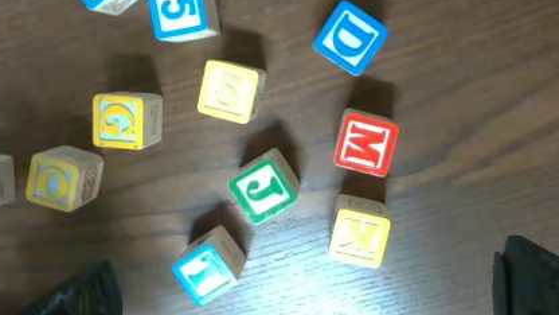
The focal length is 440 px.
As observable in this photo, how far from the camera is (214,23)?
253mm

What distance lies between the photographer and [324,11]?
25.7 cm

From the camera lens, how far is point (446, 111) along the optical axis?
0.259 metres

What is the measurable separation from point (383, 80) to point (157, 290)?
0.671ft

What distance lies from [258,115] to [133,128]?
7.4 centimetres

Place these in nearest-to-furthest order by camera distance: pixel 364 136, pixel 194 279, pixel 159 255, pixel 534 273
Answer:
pixel 534 273
pixel 364 136
pixel 194 279
pixel 159 255

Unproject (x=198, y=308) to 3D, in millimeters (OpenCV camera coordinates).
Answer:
(-54, 102, 305)

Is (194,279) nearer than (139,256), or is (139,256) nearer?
(194,279)

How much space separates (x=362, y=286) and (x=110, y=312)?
21.7 cm

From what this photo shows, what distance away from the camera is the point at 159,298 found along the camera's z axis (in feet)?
1.007

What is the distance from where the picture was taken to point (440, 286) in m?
0.282

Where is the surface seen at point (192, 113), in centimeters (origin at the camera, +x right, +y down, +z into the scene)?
(-5.5, -2.8, 27.9)

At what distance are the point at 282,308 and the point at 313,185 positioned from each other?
0.287 feet

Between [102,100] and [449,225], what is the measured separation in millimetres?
222

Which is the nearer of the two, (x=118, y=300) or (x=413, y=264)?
(x=118, y=300)

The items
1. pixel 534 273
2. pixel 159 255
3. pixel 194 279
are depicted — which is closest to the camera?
pixel 534 273

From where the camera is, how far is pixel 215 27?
25.5 cm

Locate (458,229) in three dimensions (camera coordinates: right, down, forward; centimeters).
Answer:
(11.3, 4.5, 27.3)

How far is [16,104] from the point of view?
0.957 feet

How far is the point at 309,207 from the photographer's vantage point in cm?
28.2

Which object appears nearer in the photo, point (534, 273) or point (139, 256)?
point (534, 273)

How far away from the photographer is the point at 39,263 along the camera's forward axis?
0.313 metres

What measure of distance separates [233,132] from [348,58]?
0.090 m
